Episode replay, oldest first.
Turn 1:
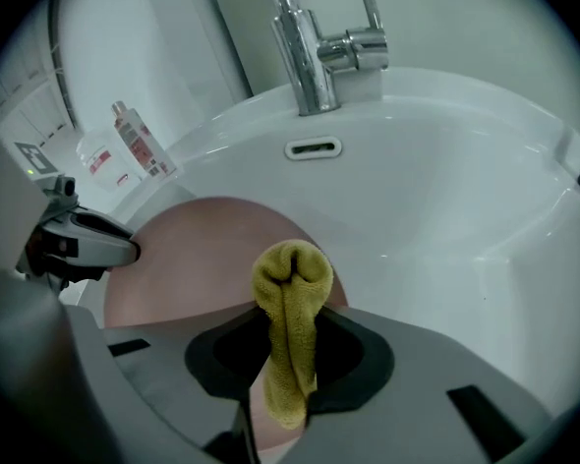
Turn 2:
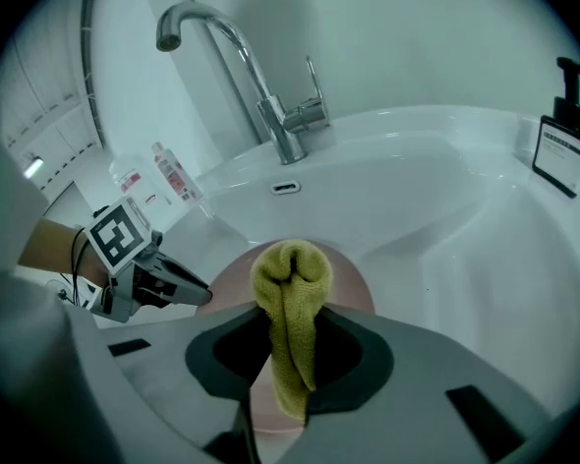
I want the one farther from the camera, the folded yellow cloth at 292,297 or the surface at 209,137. Farther: the surface at 209,137
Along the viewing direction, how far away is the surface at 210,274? Depth: 0.319m.
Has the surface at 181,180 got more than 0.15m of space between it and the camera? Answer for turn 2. Yes
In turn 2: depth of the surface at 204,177 0.438m.
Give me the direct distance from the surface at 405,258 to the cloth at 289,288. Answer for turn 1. Around 0.137m.
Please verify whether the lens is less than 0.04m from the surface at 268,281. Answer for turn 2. No
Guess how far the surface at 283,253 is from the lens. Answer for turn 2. 0.090m.
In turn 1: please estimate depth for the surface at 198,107 Its depth is about 0.231m.
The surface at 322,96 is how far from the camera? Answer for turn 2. About 0.159m.
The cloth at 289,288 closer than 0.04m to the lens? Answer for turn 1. No
